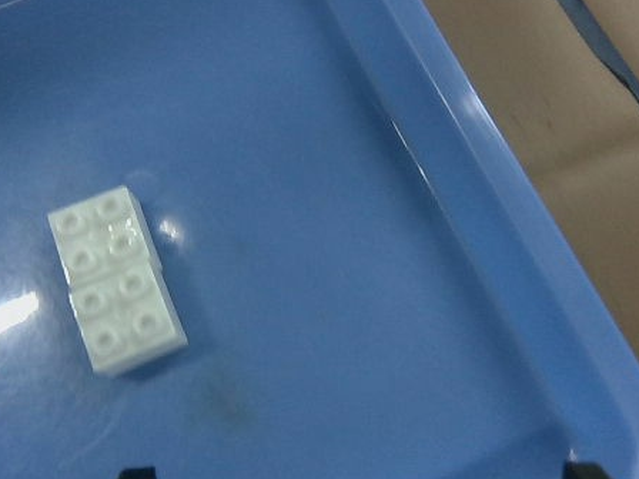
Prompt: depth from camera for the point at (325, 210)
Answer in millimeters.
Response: 269 mm

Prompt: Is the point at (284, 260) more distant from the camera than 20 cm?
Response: yep

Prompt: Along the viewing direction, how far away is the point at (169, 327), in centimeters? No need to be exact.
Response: 24 cm

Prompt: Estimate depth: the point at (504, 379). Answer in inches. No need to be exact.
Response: 10 in

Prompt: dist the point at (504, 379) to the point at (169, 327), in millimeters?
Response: 125 mm

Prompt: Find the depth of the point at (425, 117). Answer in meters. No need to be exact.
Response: 0.26 m

